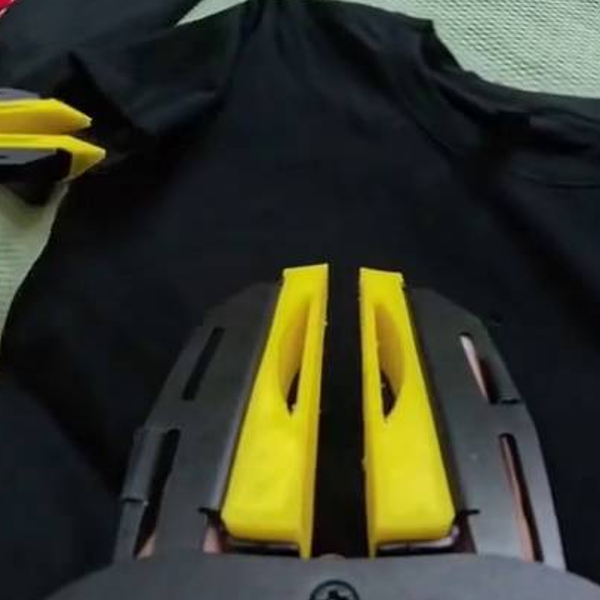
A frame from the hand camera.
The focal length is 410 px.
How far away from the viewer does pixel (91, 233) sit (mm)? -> Roughly 268 millimeters.
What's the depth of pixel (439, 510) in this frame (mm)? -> I'd say 61 millimeters.
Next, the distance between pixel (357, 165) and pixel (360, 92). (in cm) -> Estimated: 5.9 centimeters.
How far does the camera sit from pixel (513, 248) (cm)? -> The camera is 19.6 centimeters from pixel (513, 248).
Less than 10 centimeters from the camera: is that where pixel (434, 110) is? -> no
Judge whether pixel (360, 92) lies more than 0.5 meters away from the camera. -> no
